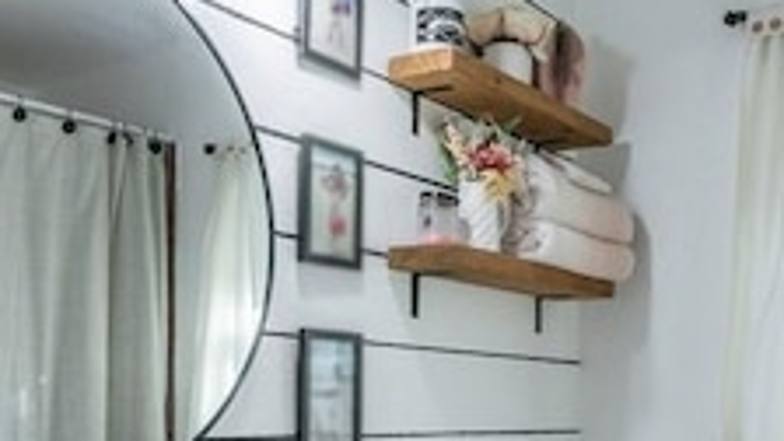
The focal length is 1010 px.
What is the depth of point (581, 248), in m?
2.027
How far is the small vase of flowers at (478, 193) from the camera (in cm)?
183.9
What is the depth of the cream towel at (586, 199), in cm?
204.1
